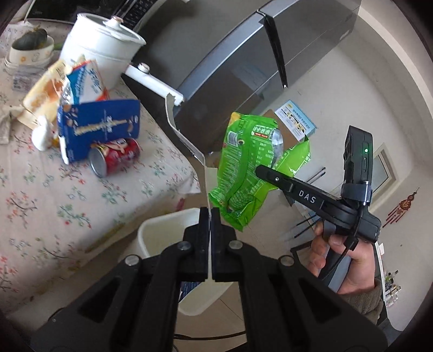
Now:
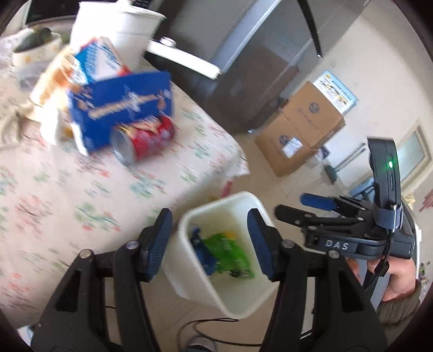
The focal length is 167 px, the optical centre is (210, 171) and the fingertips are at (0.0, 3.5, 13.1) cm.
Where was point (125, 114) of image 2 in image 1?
[101, 134]
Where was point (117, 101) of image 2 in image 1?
[97, 123]
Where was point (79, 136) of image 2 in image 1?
[64, 147]
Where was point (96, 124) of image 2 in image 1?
[78, 139]
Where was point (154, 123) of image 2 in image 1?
[123, 145]
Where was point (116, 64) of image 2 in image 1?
[98, 88]
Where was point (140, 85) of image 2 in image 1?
[116, 110]
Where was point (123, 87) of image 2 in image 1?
[103, 112]
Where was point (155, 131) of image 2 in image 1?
[123, 151]
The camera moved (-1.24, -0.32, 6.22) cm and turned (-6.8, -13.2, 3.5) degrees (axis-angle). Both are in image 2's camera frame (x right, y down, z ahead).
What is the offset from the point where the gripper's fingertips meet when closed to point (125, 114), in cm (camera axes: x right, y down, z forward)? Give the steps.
In image 1: (101, 134)
Lens distortion: too large to triangulate
Depth by eye ~ 21.2 cm
Right of the camera ~ -12.3 cm
Down from the camera ~ -8.2 cm
From the fingertips = (right, down, depth) - fingertips = (-12.3, -8.2, 21.2) - (0.0, 3.5, 13.1) = (-12.3, -11.7, 8.1) cm
Between the fingers? no
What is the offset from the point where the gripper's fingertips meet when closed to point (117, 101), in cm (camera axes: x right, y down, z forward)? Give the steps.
In image 1: (97, 123)
Lens distortion: too large to triangulate
Depth by eye ~ 19.4 cm
Right of the camera ~ -13.0 cm
Down from the camera ~ -9.8 cm
From the fingertips = (right, down, depth) - fingertips = (-13.0, -9.8, 19.4) - (0.0, 3.5, 13.1) = (-13.0, -13.3, 6.3) cm
Between the fingers? no
